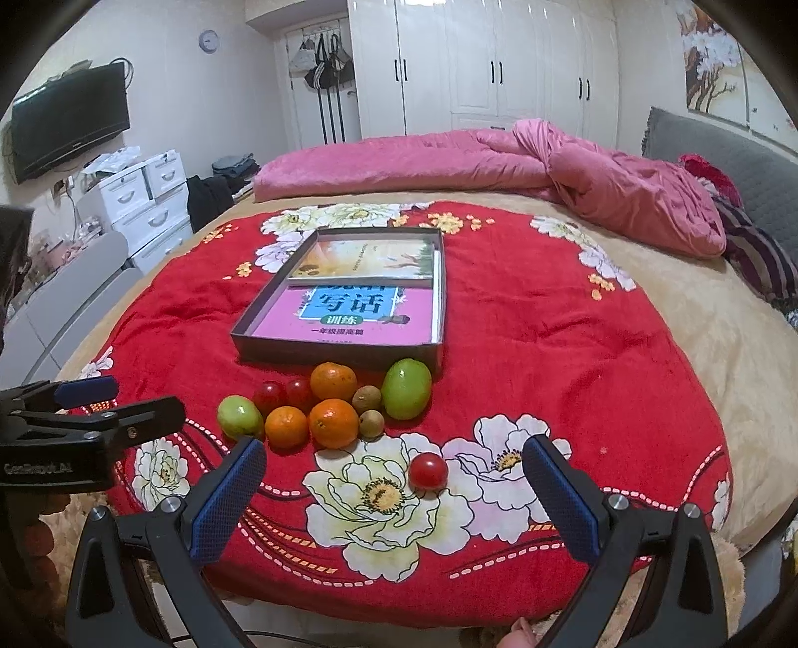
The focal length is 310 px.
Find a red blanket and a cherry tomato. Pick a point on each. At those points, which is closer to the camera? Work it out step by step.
Red blanket: at (555, 343), depth ~ 31.4 cm
Cherry tomato: at (428, 471), depth ~ 20.4 cm
Compare the depths: 20.4 < 31.4
Answer: cherry tomato
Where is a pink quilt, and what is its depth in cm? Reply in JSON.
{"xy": [611, 201], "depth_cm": 51.6}
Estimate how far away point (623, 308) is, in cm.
32.5
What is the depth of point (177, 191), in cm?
117.3
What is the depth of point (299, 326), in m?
0.354
